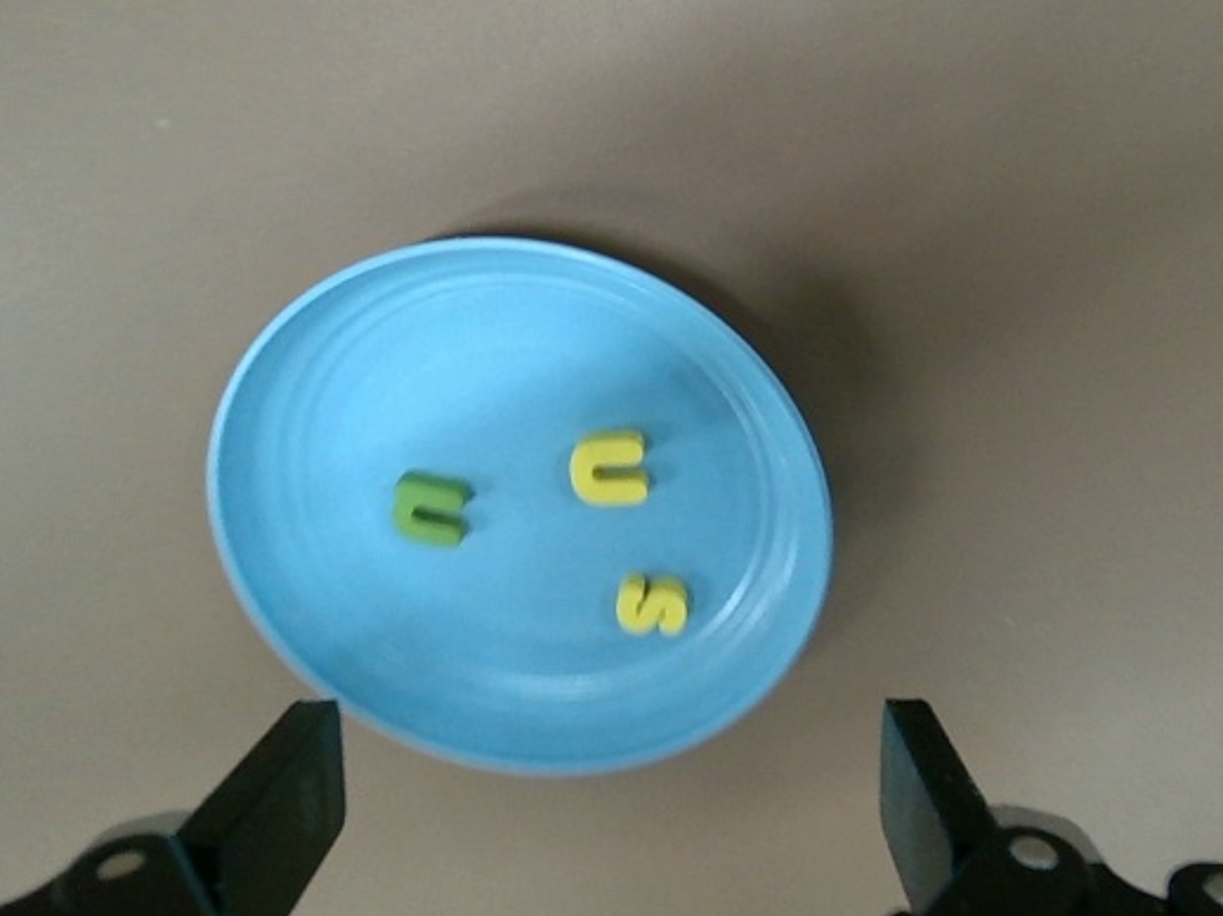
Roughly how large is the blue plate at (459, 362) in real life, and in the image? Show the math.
True size ≈ 19.5 cm
Edge pixels: (239, 364), (801, 645)
Size in pixels = √((801 - 239)² + (645 - 364)²) = 628 px
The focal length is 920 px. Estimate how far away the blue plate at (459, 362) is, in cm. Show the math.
Depth = focal length · true size / size in pixels = 920 · 19.5 / 628 = 28.6 cm
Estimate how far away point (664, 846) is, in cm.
37.7
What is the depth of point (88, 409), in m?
0.308
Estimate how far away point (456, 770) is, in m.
0.366
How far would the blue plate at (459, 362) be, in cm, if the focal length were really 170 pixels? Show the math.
Depth = focal length · true size / size in pixels = 170 · 19.5 / 628 = 5.3 cm
